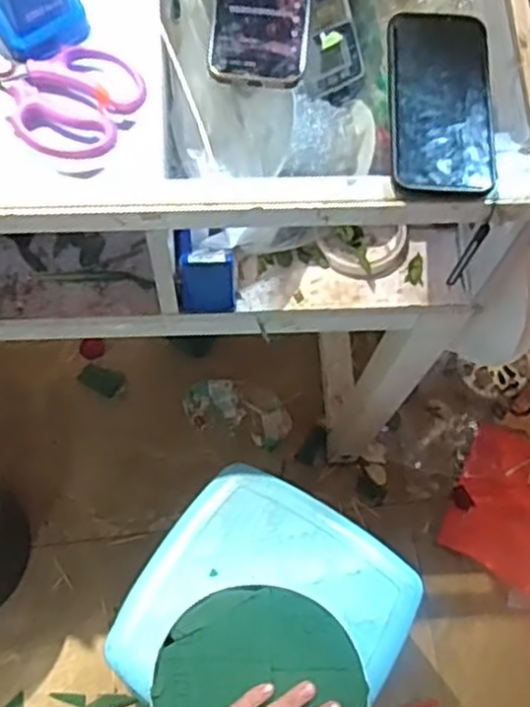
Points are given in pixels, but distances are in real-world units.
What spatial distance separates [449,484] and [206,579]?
61.8 centimetres

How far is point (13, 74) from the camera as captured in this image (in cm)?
55.4

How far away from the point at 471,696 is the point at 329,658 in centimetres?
71.1

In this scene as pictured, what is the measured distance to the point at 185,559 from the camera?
73.9cm

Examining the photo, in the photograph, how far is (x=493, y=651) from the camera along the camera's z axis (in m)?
1.129

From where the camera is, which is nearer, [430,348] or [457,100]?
[457,100]

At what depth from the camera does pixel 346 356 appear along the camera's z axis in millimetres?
1227

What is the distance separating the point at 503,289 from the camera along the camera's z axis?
0.690 meters

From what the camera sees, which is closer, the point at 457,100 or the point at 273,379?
the point at 457,100

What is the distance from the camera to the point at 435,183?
0.528 metres

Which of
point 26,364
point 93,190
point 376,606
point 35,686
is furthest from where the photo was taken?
point 26,364

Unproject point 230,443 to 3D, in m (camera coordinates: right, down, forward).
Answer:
(-0.061, 0.161, 1.231)

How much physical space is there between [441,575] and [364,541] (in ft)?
1.566

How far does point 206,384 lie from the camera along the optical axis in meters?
1.224

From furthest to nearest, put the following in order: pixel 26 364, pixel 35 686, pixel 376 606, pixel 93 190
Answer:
pixel 26 364 → pixel 35 686 → pixel 376 606 → pixel 93 190

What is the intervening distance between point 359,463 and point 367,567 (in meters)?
0.473

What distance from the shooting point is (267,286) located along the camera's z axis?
688 mm

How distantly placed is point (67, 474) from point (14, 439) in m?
0.113

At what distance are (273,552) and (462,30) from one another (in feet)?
1.693

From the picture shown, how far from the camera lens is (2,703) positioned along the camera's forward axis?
3.451 ft

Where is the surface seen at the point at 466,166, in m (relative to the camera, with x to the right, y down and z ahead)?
(0.146, -0.133, 0.532)

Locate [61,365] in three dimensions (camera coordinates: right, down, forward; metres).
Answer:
(-0.367, 0.025, 1.278)
